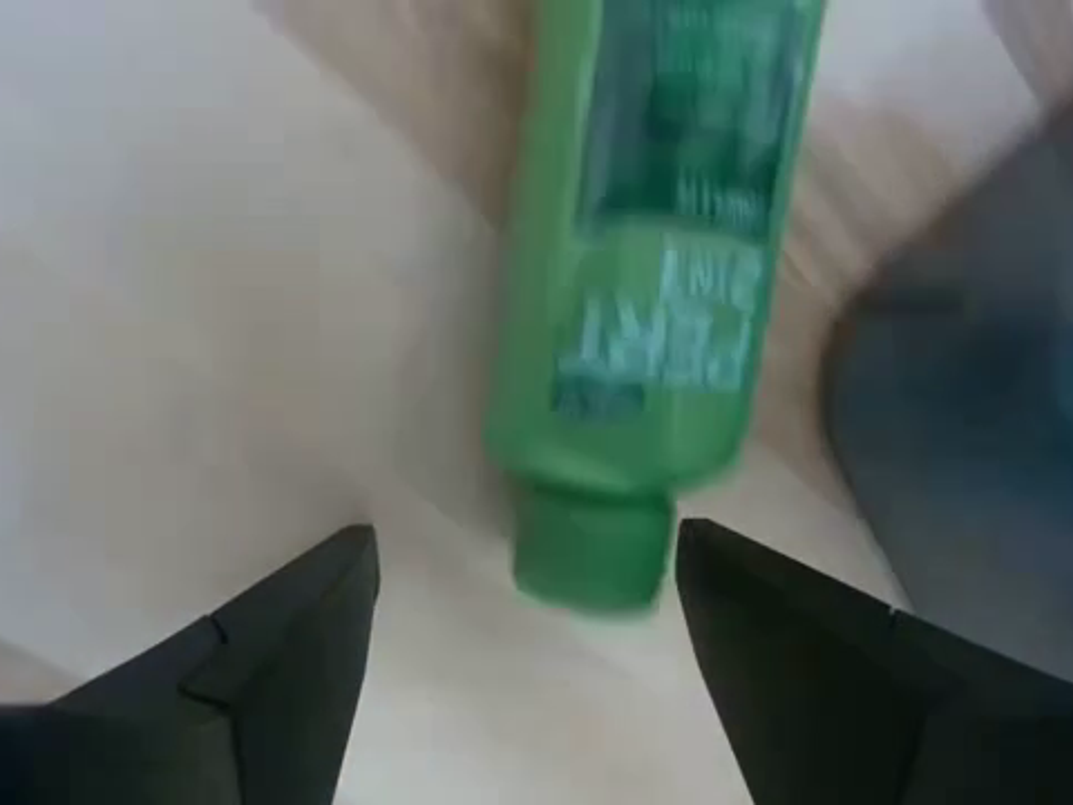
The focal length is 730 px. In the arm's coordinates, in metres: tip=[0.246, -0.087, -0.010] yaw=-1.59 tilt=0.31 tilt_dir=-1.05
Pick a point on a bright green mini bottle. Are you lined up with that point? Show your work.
Bright green mini bottle: at (669, 77)
Spot straight below the gripper: (534, 535)
Gap right in the image ~ 0.014 m
Gap up in the image ~ 0.064 m
Image right, in the arm's axes = (cos(yaw), sin(yaw)) = (cos(-1.59), sin(-1.59)) = (-0.019, -1.000)
Image up, in the arm's axes = (-sin(yaw), cos(yaw)) = (1.000, -0.019)
Move = gap right * image right + gap up * image up = 0.014 * (-0.019, -1.000) + 0.064 * (1.000, -0.019) = (0.064, -0.015) m
Goal = tip + move = (0.246, -0.087) + (0.064, -0.015) = (0.310, -0.102) m
Distance to move = sqrt(0.064**2 + (-0.015)**2) = 0.066 m
Lined up (within 0.02 m)? 0.066 >= 0.02, so no
